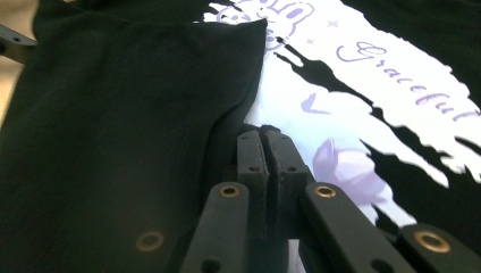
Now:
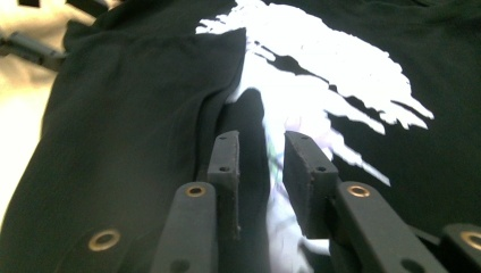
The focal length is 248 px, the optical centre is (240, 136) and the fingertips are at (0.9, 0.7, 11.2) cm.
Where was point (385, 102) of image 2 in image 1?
[447, 140]
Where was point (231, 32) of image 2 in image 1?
[249, 23]
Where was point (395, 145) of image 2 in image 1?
[464, 206]
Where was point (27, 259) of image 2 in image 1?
out of view
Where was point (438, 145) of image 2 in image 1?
out of view
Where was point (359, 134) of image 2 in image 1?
[413, 187]
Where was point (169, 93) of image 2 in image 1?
[166, 105]
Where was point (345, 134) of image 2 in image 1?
[394, 186]
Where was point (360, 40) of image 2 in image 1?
[413, 47]
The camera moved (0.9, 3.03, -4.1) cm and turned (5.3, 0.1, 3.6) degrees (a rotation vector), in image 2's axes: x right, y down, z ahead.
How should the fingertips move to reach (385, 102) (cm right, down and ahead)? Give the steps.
Match in image 1: (447, 140)
Lens distortion: small
Corrected for the turn = (447, 140) rotated by (-5.3, -0.1, -3.6) degrees = (448, 150)
Disparity in x = 448 - 385 = 63 px
Pixels from centre = 448 - 240 = 208 px
Depth = (focal length * move right - pixels from centre * move ahead) / disparity = (248 * 0.9 - 208 * (-4.1)) / 63 = (223.2 - (-852.8)) / 63 = 1076 / 63 = 17.1 cm
Right of the camera = (x - centre x) * depth / focal length = (385 - 240) * 17.1 / 248 = 10.0 cm
Down from the camera = (y - centre y) * depth / focal length = (102 - 136) * 17.1 / 248 = -2.3 cm
Offset = (right, down, depth) - fingertips = (10.0, -2.3, 17.1) - (0.9, 0.7, 11.2) = (9.1, -3.0, 5.9) cm
Would closing now pinch that exact spot? no
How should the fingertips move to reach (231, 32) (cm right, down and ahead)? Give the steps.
Match in image 1: (249, 23)
Lens distortion: small
Corrected for the turn = (249, 23) rotated by (-5.3, -0.1, -3.6) degrees = (242, 49)
Disparity in y = 49 - 32 = 17 px
Pixels from centre = 49 - 136 = -87 px
Depth = (focal length * move down - pixels from centre * move ahead) / disparity = (248 * 3.03 - (-87) * (-4.1)) / 17 = (751.44 - 356.7) / 17 = 394.74 / 17 = 23.2 cm
Right of the camera = (x - centre x) * depth / focal length = (231 - 240) * 23.2 / 248 = -0.8 cm
Down from the camera = (y - centre y) * depth / focal length = (32 - 136) * 23.2 / 248 = -9.7 cm
Offset = (right, down, depth) - fingertips = (-0.8, -9.7, 23.2) - (0.9, 0.7, 11.2) = (-1.7, -10.4, 12.0) cm
Would closing now pinch that exact spot? no
